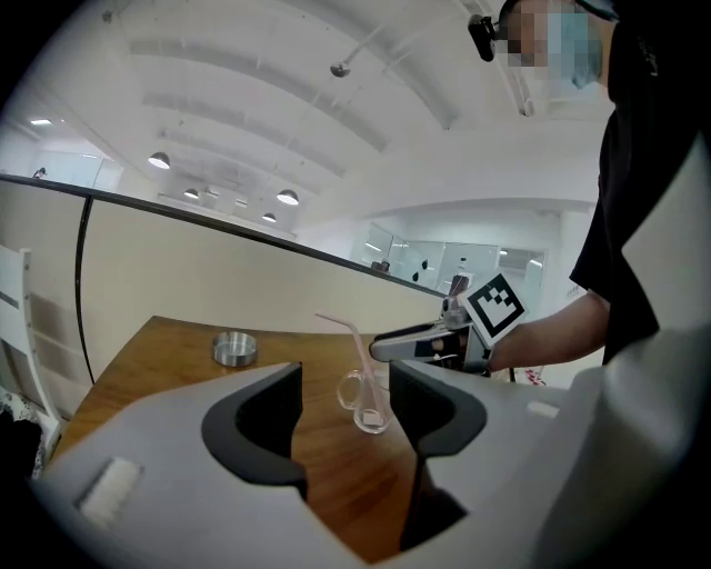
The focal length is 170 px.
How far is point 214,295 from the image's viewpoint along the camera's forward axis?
37.6 centimetres

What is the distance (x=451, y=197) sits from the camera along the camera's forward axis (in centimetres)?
182.5

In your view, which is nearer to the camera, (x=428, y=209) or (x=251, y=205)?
(x=428, y=209)

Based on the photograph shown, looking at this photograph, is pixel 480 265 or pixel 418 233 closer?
pixel 480 265

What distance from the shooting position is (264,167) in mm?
3786

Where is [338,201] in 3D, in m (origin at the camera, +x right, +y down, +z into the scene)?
(-0.418, -2.178, 4.269)

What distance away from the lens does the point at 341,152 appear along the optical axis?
10.613 feet

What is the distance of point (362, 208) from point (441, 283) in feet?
8.37

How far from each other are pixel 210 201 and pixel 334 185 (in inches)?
152.77

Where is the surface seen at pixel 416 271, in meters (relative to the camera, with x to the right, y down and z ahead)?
(1.705, -0.287, 4.431)

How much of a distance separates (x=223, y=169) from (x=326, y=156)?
10.521 ft

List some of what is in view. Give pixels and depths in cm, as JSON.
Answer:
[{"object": "cup", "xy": [364, 402], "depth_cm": 23.2}]

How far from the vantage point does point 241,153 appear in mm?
3213

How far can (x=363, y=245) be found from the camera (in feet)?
12.85

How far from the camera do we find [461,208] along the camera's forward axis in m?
1.88

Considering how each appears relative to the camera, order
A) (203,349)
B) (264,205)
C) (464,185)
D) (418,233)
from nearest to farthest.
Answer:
(203,349)
(464,185)
(418,233)
(264,205)

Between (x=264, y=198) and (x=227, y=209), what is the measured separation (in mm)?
1283

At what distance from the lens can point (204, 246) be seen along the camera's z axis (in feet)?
1.13
